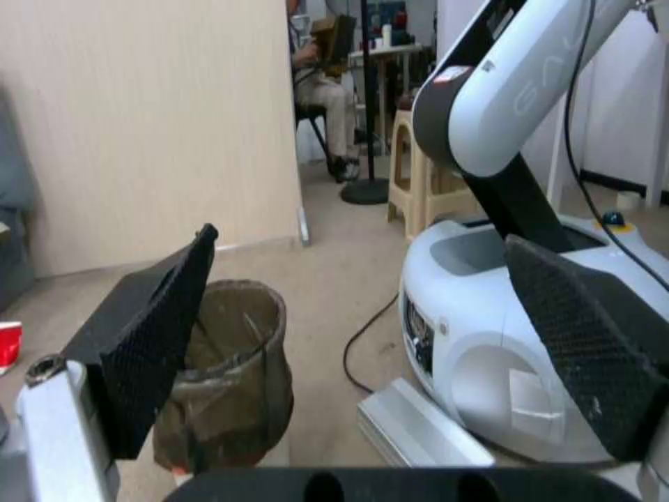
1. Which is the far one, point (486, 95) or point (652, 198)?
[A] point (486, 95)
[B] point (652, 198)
B
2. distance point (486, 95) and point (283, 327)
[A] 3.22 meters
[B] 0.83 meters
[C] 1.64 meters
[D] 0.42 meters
D
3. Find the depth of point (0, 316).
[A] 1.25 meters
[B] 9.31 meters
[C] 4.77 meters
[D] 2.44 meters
A
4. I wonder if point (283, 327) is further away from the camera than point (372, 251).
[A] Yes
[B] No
B
